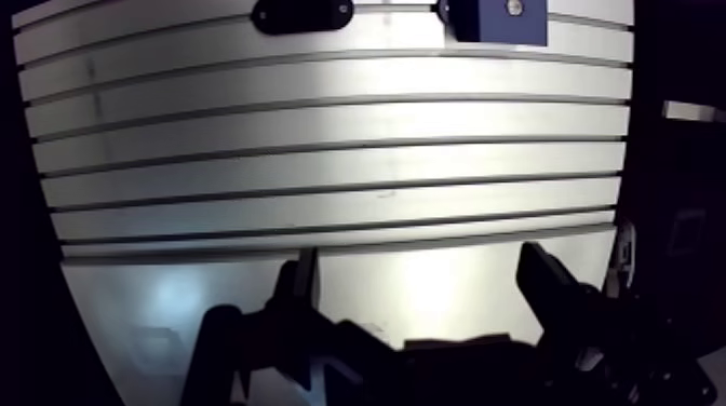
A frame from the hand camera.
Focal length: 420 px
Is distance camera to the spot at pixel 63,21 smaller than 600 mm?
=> yes
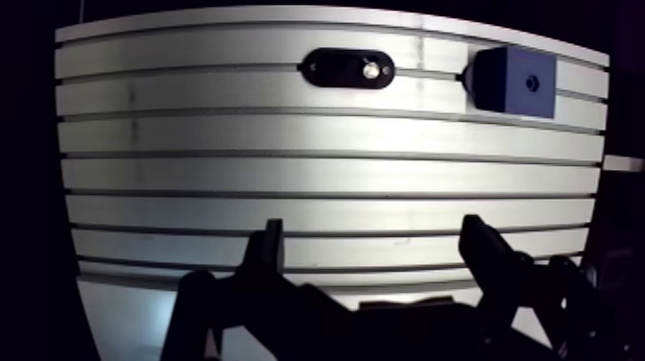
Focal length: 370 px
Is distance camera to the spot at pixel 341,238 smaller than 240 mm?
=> no
